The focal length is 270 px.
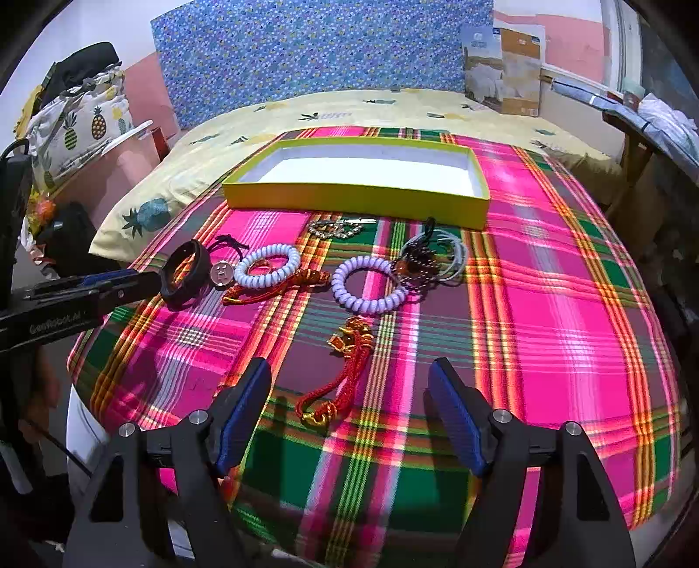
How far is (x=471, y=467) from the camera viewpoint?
0.207 ft

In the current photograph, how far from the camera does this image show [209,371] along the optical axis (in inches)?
5.91

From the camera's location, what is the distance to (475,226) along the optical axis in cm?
22.3

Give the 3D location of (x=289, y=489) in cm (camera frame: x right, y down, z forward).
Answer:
(-2.9, 9.6, 10.4)

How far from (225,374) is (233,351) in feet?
0.06

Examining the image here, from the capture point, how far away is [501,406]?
122 millimetres

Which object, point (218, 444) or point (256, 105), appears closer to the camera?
point (218, 444)

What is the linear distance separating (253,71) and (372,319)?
155.1 centimetres

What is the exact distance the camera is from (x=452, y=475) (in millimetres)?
103

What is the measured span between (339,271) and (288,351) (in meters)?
0.07

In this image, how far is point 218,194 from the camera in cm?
31.6

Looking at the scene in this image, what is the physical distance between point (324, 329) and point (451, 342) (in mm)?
80

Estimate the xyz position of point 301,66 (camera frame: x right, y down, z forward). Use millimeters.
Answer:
(-251, -1210, 1039)

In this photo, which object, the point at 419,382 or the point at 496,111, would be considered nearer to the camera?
the point at 419,382

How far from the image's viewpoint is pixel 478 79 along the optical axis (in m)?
1.02

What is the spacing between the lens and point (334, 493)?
103 mm

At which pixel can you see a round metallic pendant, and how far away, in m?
(220, 273), 0.198 m

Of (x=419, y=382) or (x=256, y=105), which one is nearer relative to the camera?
(x=419, y=382)
